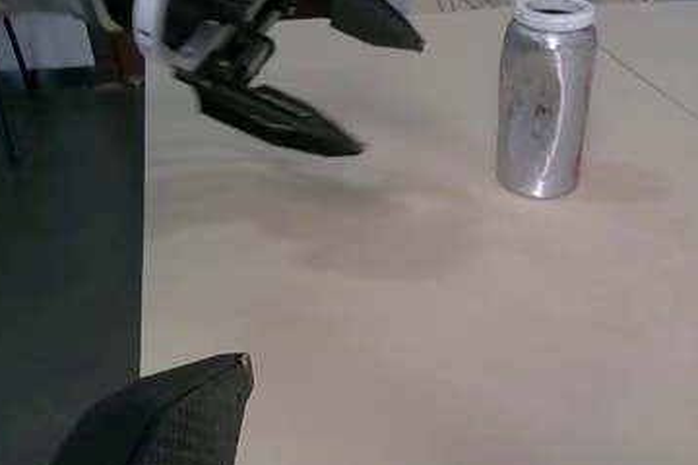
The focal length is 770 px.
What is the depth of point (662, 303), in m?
0.377
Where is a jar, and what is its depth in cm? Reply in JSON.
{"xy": [545, 97], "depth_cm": 41.1}
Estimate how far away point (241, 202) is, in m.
0.436
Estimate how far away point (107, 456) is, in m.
0.067
